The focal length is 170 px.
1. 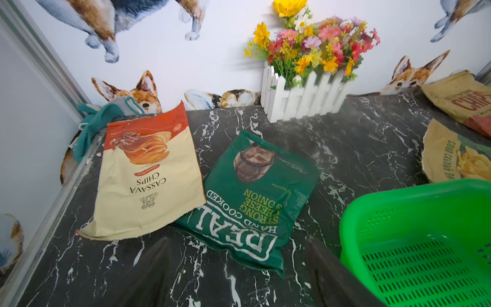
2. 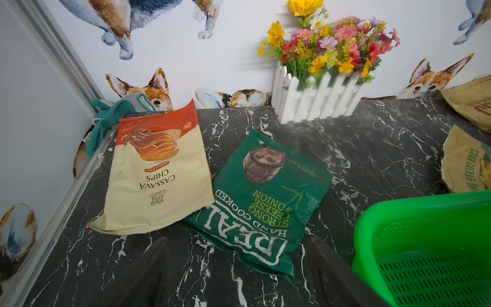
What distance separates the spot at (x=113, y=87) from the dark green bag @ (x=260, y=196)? Approximately 45.4 cm.
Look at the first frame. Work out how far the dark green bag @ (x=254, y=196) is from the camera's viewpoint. Approximately 29.2 cm.
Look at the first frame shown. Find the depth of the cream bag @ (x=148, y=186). Approximately 32.5 cm.
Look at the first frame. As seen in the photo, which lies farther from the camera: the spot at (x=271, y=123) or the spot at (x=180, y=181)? The spot at (x=271, y=123).
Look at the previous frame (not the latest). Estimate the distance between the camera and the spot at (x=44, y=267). Approximately 25.2 cm.
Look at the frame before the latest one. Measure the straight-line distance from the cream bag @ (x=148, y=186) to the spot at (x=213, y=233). Approximately 16.8 cm.
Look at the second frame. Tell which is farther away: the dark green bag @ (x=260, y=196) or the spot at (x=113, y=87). The spot at (x=113, y=87).
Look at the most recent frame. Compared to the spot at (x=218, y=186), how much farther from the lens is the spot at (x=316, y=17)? Approximately 5.4 cm.
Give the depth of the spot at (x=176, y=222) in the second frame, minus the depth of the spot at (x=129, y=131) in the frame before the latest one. -11.5 cm.
